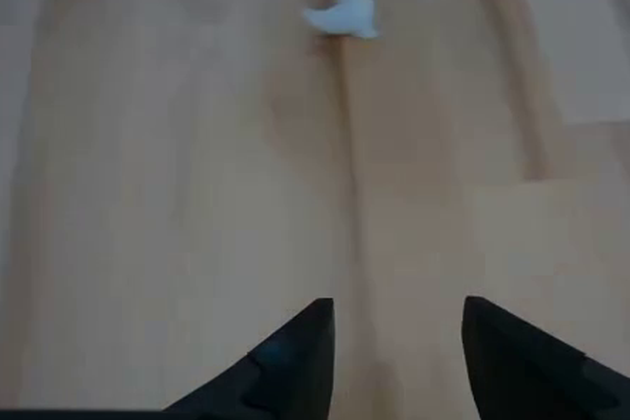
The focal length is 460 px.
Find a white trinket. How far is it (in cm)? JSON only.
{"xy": [345, 14], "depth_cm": 20.7}
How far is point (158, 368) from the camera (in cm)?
16.2
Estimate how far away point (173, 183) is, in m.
0.186
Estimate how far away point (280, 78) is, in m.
0.205
